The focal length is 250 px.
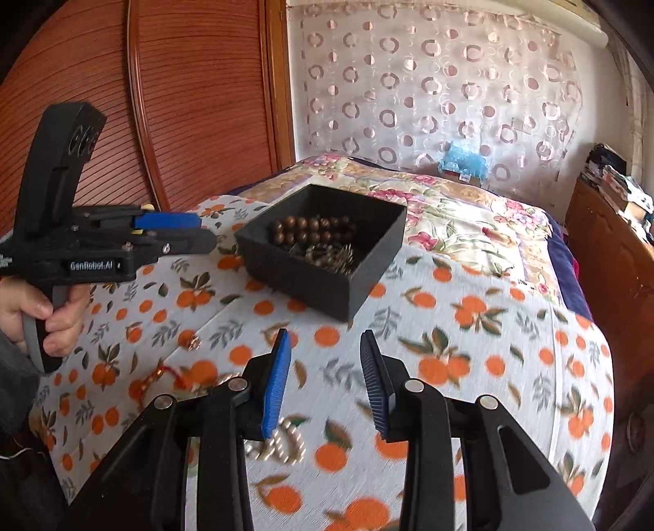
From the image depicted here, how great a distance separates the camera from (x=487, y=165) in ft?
4.866

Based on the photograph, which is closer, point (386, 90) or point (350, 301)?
point (350, 301)

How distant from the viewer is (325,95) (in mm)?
1726

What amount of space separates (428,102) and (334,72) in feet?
2.594

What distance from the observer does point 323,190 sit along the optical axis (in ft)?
0.957

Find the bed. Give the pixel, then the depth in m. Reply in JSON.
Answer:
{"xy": [469, 228], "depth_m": 0.848}

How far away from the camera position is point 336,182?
3.915 ft

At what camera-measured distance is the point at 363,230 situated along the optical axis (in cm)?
28.7

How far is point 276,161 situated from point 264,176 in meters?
0.112

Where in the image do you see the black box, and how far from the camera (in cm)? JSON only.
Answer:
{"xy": [310, 281], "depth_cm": 20.2}

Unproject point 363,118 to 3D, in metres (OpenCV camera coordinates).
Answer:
(0.302, -1.273, 1.739)

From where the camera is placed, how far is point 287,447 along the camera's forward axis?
13.8cm

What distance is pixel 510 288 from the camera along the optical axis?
0.222m

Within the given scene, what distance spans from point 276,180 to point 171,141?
1.739 ft

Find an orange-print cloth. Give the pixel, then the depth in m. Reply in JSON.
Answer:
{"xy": [449, 339], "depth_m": 0.192}

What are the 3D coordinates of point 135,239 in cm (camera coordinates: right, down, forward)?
(-10.9, -2.1, 11.3)

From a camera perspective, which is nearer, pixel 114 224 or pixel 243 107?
pixel 114 224

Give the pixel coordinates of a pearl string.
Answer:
(282, 442)

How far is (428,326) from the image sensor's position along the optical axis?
204mm

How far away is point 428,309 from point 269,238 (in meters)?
0.179
